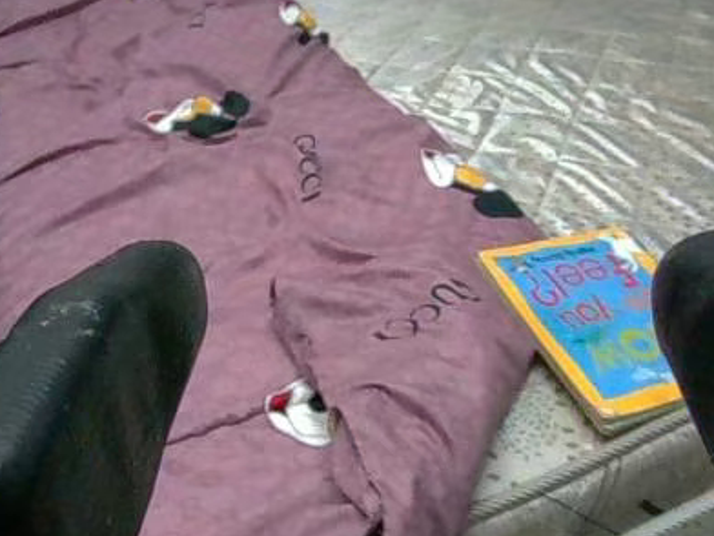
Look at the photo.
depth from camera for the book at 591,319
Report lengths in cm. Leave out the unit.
58.3
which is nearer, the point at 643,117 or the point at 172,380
point at 172,380
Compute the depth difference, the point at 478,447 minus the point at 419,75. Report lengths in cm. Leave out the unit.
-53.4
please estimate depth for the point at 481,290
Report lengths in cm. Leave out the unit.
57.1
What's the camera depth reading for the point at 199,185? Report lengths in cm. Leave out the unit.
74.6
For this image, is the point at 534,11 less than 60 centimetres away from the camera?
no
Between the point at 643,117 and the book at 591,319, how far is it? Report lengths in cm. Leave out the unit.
40.0
